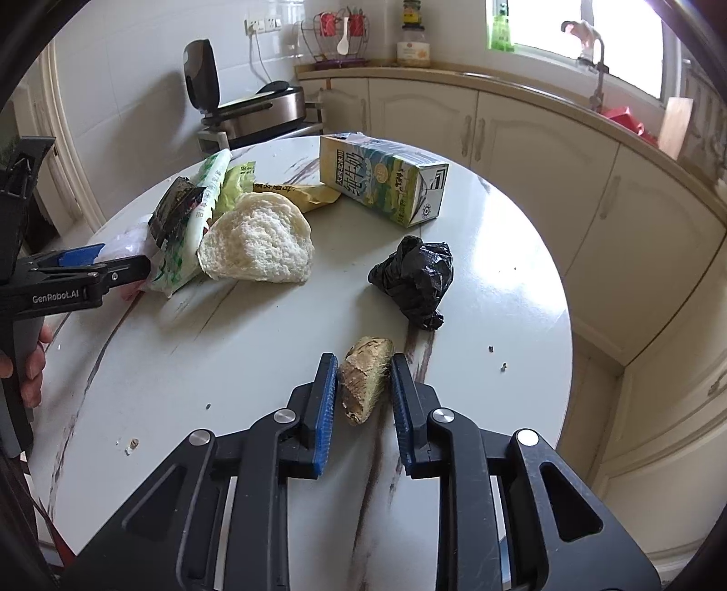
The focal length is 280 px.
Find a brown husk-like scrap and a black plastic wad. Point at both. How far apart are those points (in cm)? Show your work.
Brown husk-like scrap: pixel (363, 377), depth ≈ 10.0 cm
Black plastic wad: pixel (416, 277), depth ≈ 11.5 cm
Difference across the image ≈ 4.3 cm
Depth difference = 11.5 − 10.0 = 1.5 cm
Total distance = √(difference across the image² + depth difference²) = √(4.3² + 1.5²) = 4.6 cm
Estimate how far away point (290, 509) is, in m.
0.078
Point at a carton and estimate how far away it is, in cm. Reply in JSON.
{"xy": [386, 181], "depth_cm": 17.1}
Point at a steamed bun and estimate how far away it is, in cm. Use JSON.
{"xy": [258, 240], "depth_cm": 13.4}
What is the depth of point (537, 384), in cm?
10.2
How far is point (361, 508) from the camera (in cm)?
7.8
